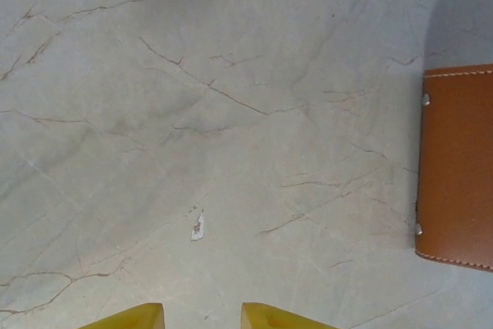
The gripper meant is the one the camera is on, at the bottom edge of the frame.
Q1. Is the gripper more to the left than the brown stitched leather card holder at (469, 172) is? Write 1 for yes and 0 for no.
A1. 1

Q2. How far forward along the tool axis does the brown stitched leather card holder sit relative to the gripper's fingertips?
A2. About 114 mm

